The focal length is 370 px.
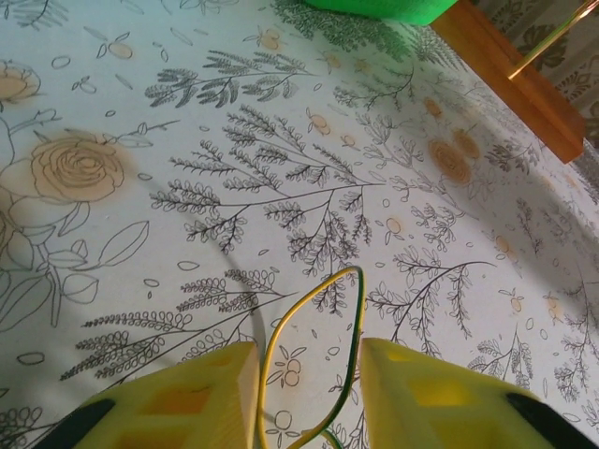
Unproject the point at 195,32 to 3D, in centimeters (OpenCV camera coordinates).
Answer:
(-5.5, -9.9, 18.5)

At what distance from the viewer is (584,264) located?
27.8 cm

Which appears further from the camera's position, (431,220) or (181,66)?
(431,220)

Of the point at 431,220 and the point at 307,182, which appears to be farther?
the point at 431,220

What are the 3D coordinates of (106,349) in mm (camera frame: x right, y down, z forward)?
(-54, 34, 99)

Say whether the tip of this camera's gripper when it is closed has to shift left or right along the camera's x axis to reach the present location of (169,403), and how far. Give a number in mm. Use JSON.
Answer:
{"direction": "left", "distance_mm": 29}

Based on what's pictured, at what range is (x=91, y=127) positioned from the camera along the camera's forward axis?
0.426ft

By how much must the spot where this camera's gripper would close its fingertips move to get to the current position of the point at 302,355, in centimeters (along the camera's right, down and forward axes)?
(-0.2, 1.1, 3.3)

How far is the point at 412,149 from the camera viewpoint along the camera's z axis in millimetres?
234

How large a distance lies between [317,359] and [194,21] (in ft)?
0.577

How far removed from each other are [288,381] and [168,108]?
0.384 feet

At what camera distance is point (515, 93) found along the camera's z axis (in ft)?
1.227

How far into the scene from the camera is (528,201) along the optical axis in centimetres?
28.4

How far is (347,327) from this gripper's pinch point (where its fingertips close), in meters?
0.051

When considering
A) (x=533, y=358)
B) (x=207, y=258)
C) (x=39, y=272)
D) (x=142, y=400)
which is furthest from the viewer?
(x=533, y=358)

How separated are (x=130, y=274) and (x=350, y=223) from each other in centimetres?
9.7

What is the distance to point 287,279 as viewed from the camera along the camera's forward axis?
139mm

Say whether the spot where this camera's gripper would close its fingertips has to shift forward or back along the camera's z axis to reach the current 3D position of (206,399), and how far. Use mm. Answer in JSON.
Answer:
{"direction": "back", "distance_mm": 28}

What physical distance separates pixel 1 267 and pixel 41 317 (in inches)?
0.68

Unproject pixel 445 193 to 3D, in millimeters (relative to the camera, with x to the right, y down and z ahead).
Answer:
(90, -20, 228)

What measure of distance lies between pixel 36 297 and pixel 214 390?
63 mm

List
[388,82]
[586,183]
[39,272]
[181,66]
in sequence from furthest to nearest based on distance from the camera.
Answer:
[586,183], [388,82], [181,66], [39,272]

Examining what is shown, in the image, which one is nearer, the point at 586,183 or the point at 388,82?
the point at 388,82

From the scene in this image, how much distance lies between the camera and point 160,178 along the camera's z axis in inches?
5.26

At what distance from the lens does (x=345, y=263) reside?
0.158 metres

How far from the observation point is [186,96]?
0.160 meters

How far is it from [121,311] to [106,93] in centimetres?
8.7
